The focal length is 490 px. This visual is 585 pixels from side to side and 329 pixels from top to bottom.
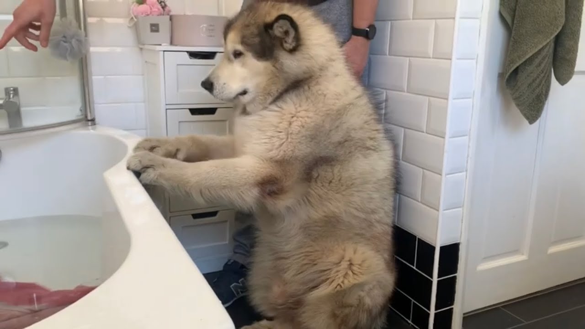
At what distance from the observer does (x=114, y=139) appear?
1859 millimetres

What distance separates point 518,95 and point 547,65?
14cm

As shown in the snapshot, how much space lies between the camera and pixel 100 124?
2.33m

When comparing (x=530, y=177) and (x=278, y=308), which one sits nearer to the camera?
(x=278, y=308)

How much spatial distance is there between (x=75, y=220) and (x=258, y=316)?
2.65 ft

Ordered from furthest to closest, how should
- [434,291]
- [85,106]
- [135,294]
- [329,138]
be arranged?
[85,106] > [434,291] > [329,138] > [135,294]

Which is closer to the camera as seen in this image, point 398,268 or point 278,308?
point 278,308

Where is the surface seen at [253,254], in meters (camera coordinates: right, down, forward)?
(-0.14, 0.32, 1.74)

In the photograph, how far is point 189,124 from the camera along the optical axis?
81.5 inches

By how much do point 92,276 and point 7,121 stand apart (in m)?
0.82

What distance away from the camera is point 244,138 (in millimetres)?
1489

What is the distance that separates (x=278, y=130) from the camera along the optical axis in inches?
55.7

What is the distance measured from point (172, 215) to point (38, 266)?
539 mm

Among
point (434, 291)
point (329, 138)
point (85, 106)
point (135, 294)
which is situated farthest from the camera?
point (85, 106)

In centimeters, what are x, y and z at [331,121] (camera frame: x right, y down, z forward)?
(11, -13, 144)

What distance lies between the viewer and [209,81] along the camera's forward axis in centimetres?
149

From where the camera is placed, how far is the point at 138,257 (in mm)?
879

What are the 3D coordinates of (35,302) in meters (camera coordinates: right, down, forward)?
(-0.55, 0.30, 1.05)

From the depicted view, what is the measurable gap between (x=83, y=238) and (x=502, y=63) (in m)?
1.62

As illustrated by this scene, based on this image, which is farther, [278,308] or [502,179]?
[502,179]

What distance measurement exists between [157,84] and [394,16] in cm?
102

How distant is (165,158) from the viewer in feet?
4.54

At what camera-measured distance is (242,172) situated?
1.35 m
